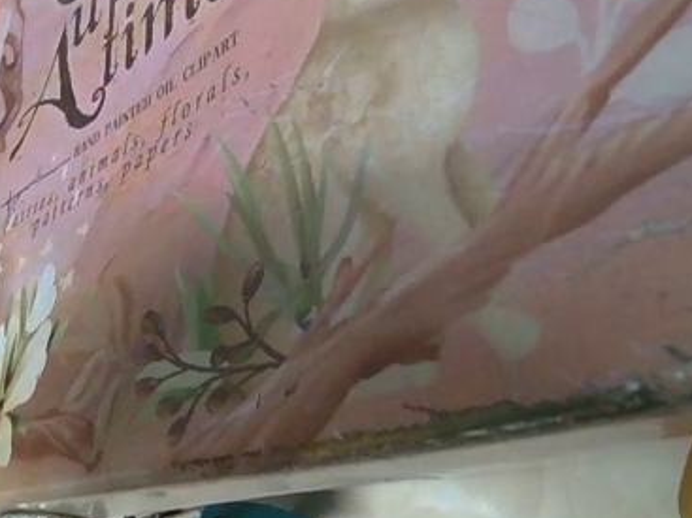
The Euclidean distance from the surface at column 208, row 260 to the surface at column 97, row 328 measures 26 millimetres.
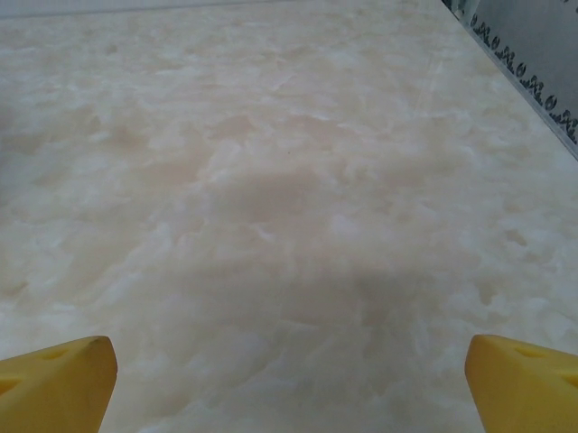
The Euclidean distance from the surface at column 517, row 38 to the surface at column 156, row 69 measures 388 millimetres.
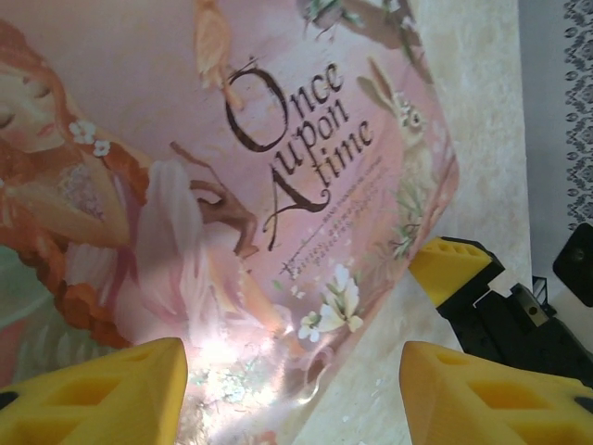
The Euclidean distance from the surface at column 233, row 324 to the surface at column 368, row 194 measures 83 millimetres.
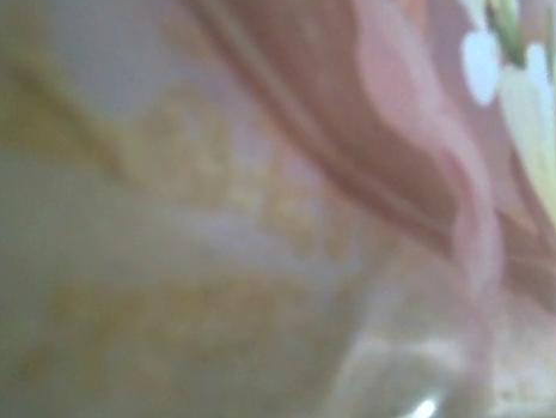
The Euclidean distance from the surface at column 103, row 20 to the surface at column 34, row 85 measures 19 millimetres.
